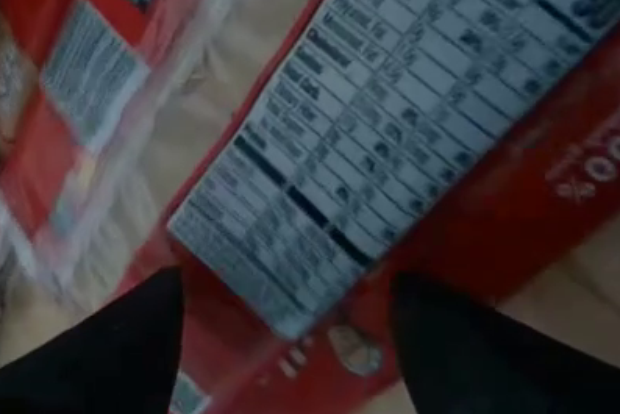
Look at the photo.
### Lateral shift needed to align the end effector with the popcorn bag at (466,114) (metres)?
Right: 0.028 m

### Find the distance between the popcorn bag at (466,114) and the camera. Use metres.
0.088 m

